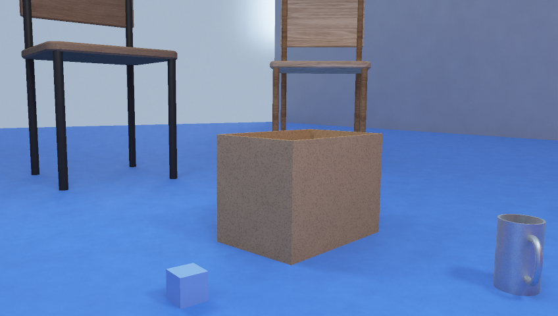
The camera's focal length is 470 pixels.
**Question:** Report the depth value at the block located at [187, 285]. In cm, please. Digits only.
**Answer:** 65.4

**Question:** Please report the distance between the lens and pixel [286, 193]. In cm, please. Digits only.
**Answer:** 82.4

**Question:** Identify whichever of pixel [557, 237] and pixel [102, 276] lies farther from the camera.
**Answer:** pixel [557, 237]

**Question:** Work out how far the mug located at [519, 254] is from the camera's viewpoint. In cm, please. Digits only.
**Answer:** 70.5

